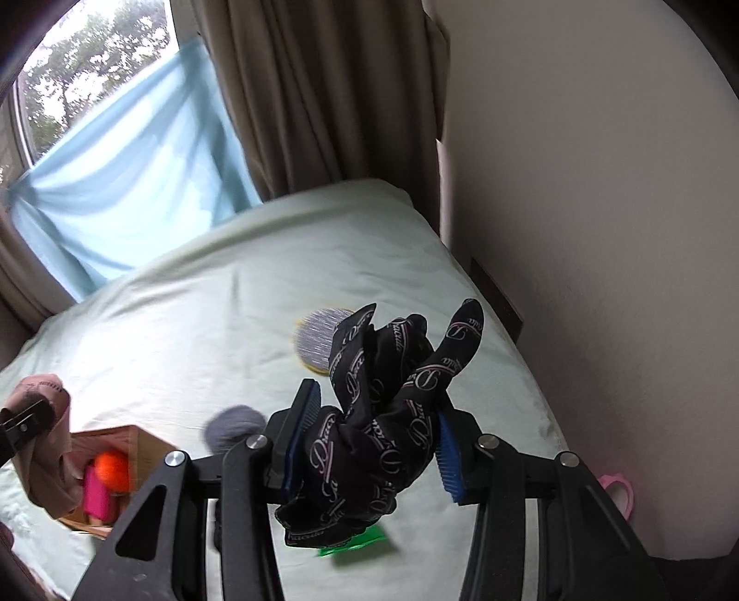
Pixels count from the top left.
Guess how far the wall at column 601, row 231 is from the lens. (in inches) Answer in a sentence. It's about 11.0 inches away.
